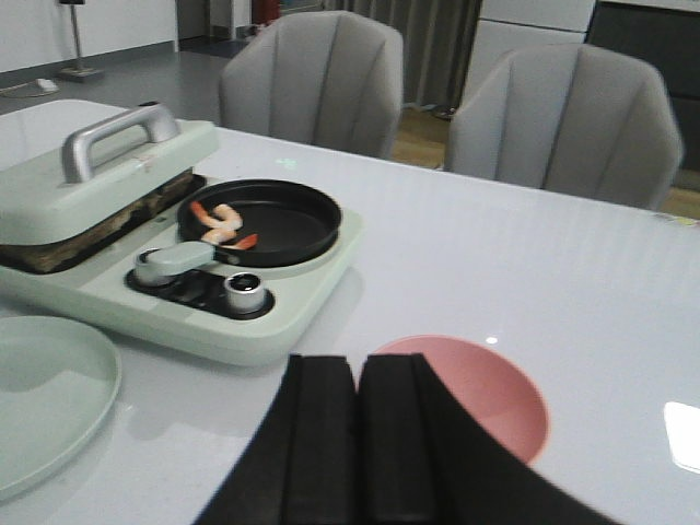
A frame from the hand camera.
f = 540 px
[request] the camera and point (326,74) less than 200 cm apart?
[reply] Yep.
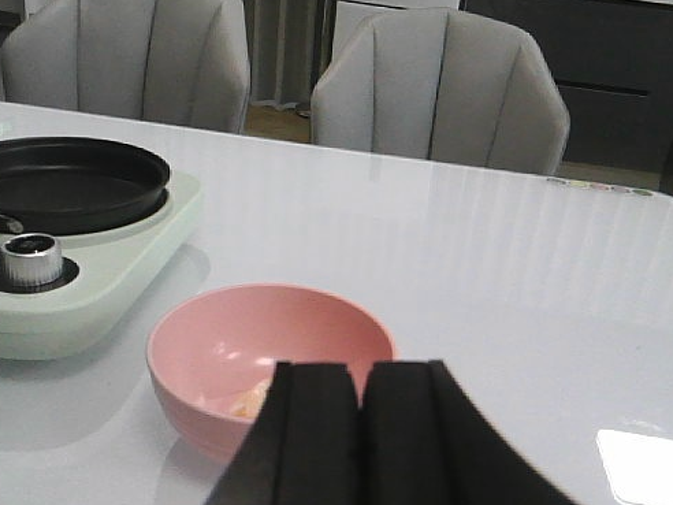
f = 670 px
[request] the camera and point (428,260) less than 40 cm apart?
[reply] Nope.
